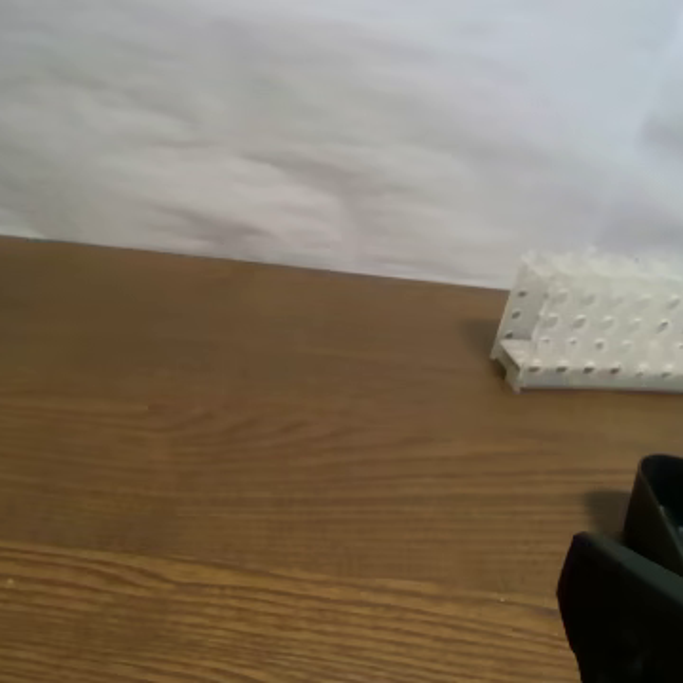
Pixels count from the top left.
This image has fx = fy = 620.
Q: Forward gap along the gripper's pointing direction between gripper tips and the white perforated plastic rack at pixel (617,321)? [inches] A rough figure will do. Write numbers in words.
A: thirteen inches
